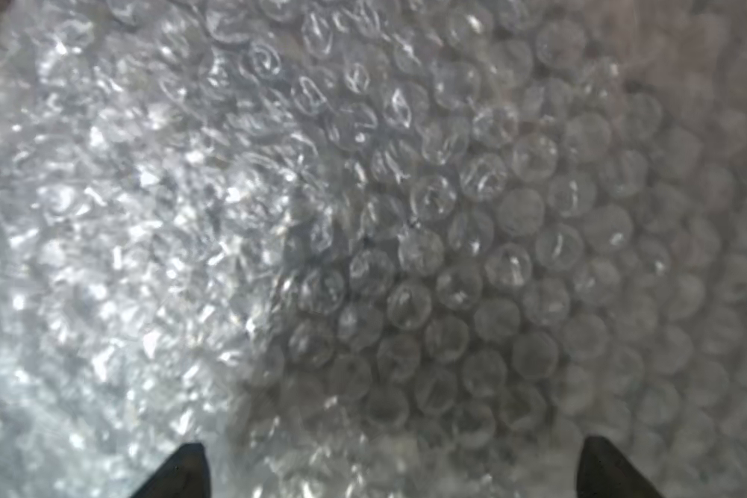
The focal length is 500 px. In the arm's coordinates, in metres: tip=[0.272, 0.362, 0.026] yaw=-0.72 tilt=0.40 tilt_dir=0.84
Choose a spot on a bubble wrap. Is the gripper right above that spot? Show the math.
Bubble wrap: pixel (540, 93)
Where the gripper would land: (394, 430)
Offset right in the picture ≈ 0.029 m
Offset up in the picture ≈ 0.067 m
Picture right, in the arm's axes = (cos(yaw), sin(yaw)) = (cos(-0.72), sin(-0.72)) = (0.752, -0.659)
Picture up, in the arm's axes = (-sin(yaw), cos(yaw)) = (0.659, 0.752)
Move = offset right · picture right + offset up · picture up = 0.029 · (0.752, -0.659) + 0.067 · (0.659, 0.752) = (0.066, 0.031) m
Target = tip + move = (0.272, 0.362) + (0.066, 0.031) = (0.338, 0.393) m
Distance to move = √(0.066² + 0.031²) = 0.073 m
Lined up (within 0.02 m)? 0.073 ≥ 0.02, so no
